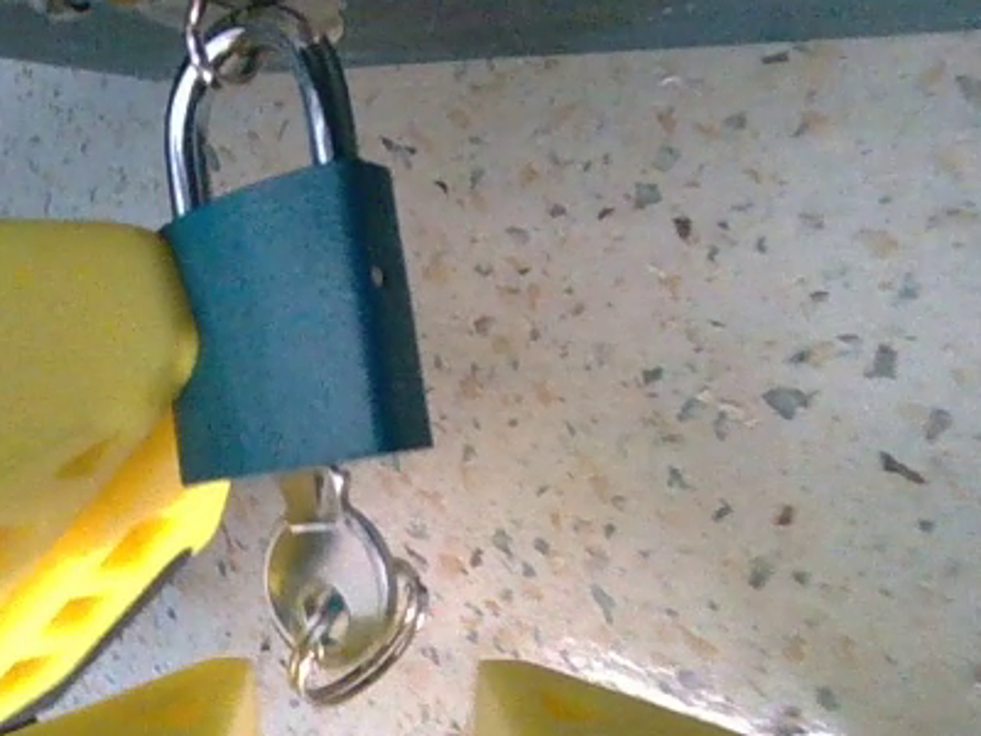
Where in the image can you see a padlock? x=295, y=322
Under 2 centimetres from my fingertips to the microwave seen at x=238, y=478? I don't see the microwave anywhere in the frame.
